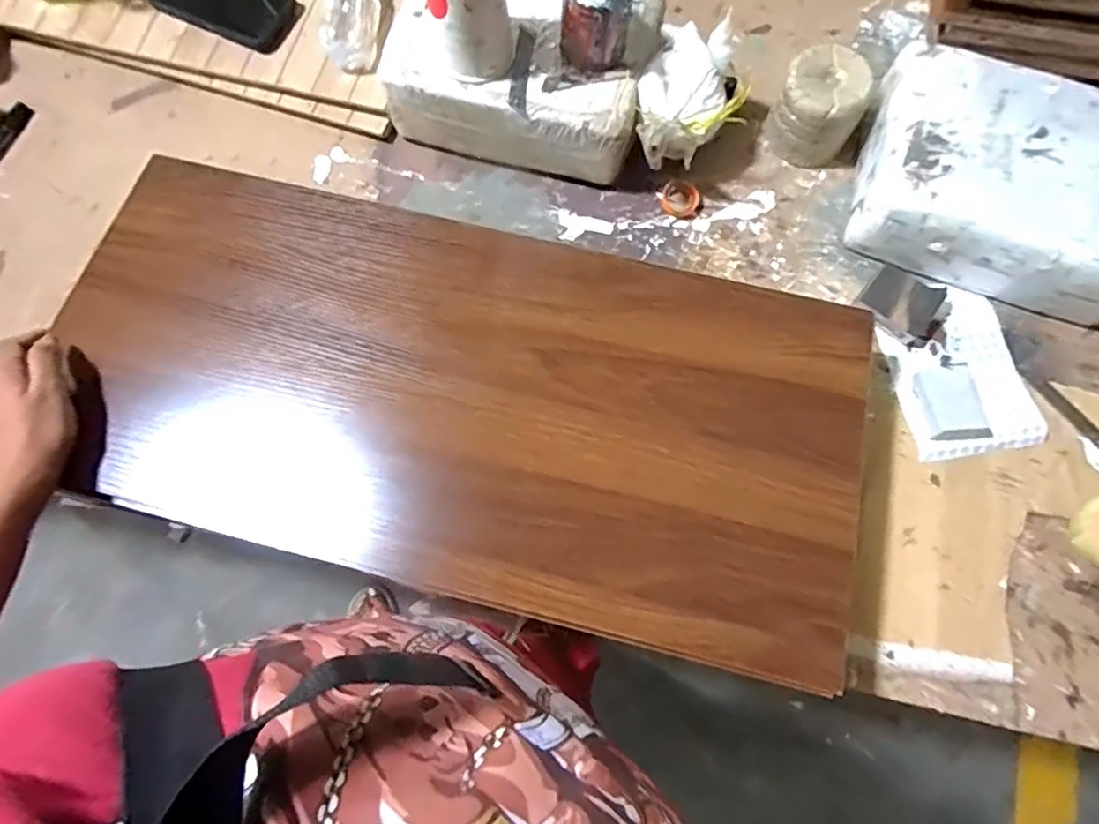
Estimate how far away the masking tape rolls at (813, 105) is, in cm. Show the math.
Endpoints: (845, 45), (794, 166)
Physical size ≈ 14.0 cm
Size in pixels = √((845 - 794)² + (166 - 45)²) = 131 px
Focal length ≈ 590 px
Distance from the camera = focal length · physical size / size in pixels = 590 · 14.0 / 131 = 63.1 cm
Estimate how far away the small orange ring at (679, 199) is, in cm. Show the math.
Endpoints: (657, 198), (701, 198)
Physical size ≈ 4.8 cm
Size in pixels = 701 - 657 = 44 px
Distance from the camera = focal length · physical size / size in pixels = 590 · 4.8 / 44 = 64.4 cm
